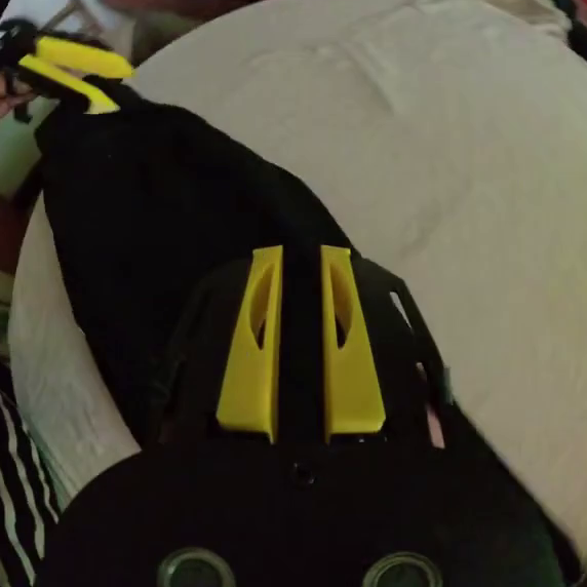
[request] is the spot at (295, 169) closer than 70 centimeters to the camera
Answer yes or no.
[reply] yes
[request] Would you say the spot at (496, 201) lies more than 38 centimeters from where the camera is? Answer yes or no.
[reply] no
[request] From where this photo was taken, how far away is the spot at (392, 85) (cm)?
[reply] Estimated at 31.1 centimeters.
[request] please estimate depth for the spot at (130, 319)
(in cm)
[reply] 29.4 centimeters, roughly.
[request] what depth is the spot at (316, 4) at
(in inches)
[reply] Somewhere near 15.0 inches.
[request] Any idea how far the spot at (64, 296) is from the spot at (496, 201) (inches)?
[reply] Roughly 22.3 inches.
